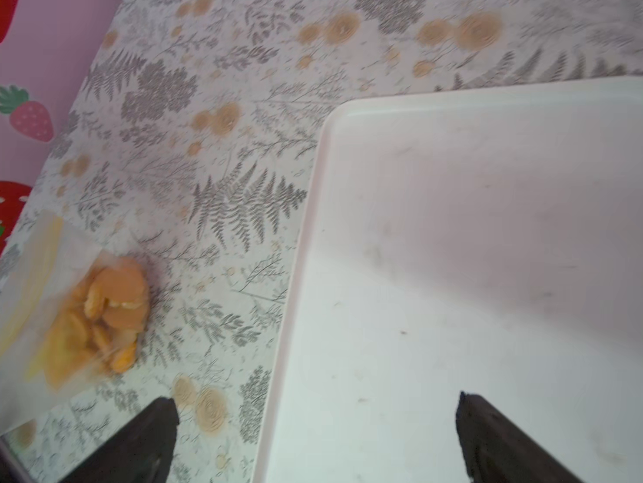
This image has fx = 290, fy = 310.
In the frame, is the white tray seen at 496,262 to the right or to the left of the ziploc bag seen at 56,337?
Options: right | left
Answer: right
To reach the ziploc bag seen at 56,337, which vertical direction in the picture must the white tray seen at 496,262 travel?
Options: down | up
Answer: down
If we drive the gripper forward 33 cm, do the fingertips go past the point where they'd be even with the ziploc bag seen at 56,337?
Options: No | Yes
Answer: Yes
